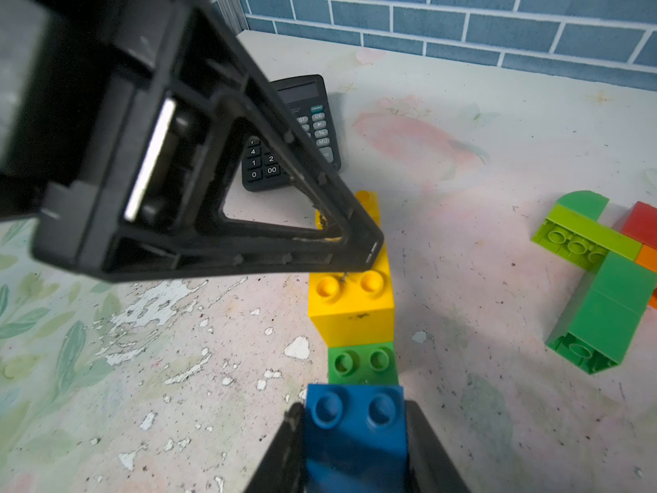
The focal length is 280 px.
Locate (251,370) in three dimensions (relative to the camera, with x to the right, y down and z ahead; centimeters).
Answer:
(-6.2, 9.6, 23.2)

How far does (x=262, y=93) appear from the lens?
7.7cm

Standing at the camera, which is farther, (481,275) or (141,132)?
(481,275)

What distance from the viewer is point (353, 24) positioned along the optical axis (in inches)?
20.75

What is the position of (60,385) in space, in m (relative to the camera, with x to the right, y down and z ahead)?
(-0.233, 0.114, 0.257)

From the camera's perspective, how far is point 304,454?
7.9cm

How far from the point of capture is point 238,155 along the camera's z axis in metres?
0.096

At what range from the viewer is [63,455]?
22.5 centimetres

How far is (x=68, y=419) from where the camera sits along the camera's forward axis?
239 mm

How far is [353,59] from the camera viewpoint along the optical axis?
1.611ft

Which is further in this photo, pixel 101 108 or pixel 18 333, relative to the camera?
pixel 18 333

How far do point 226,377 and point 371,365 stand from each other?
16.7 cm

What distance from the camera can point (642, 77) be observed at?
344 millimetres

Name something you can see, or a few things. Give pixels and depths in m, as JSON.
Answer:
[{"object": "blue brick", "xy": [355, 422], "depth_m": 0.078}, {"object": "green brick", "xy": [362, 362], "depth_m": 0.116}, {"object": "black calculator", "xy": [321, 125], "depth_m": 0.363}]

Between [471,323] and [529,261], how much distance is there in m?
0.083

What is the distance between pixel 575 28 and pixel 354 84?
30.1 centimetres

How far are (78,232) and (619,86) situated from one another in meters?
0.584
